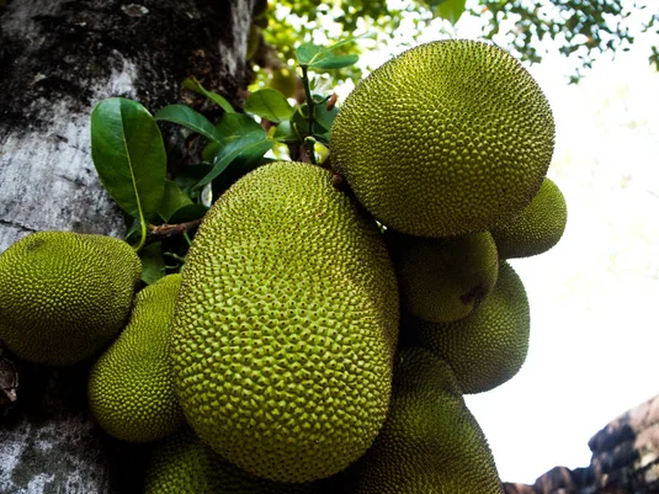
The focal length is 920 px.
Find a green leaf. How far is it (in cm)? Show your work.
Position in the image: (129, 157)
Edges: (113, 99), (142, 244)
Apparent span = sqrt((142 - 113)^2 + (244 - 99)^2) = 148 px
Physical span ≈ 17.0 cm
Distance from the camera = focal length * physical span / apparent span = 920 * 17.0 / 148 = 105.7 cm
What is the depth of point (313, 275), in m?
0.822
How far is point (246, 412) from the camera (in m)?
0.757
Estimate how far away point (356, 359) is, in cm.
79.0
